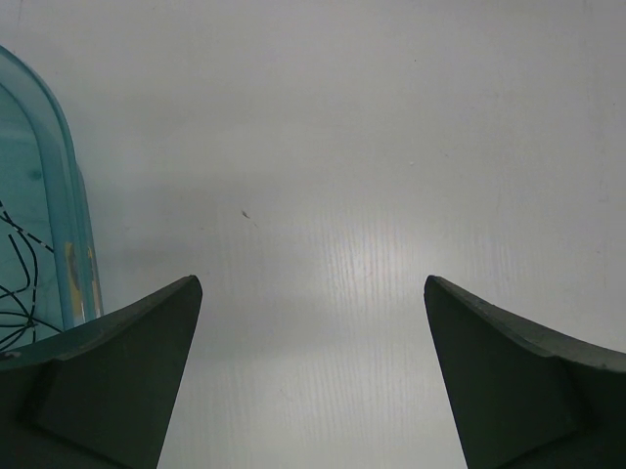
Please report the distance between the lens and the bin located at [27, 195]. I need it in cm.
=> 26 centimetres
How far off is the point at [390, 146] from whoever took this picture, in cm?
=> 30 centimetres
Depth to the point at [248, 165], please. I need it in cm.
=> 29 centimetres
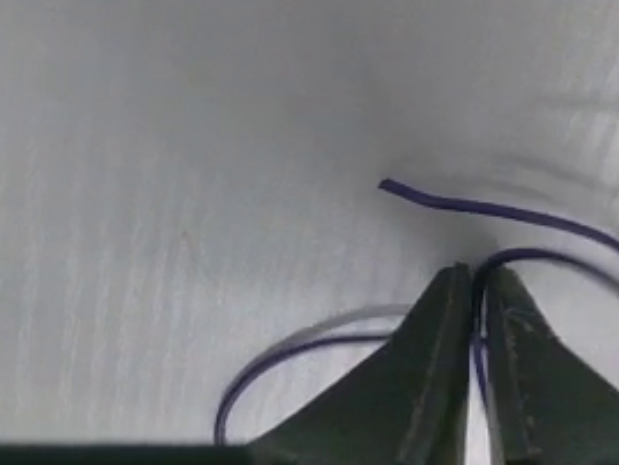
Please report the distance between the lens and the point at [495, 252]. I need it in cm.
=> 15 centimetres
How far off is the point at [339, 21] from whoever took this picture, in cm?
=> 13 centimetres
Depth to the point at [468, 330], please. I need it in cm.
=> 11 centimetres
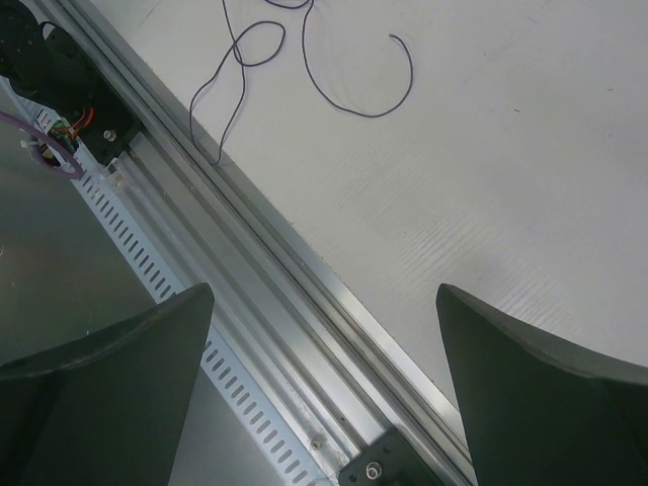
Please report the distance between the lens and the metal rail located at [273, 303]. I need it in cm.
=> 38 centimetres
How far off is the point at [555, 39] from whoever took this picture, in cm?
=> 32 centimetres
Depth to the point at [331, 136], please. I need it in cm.
=> 37 centimetres
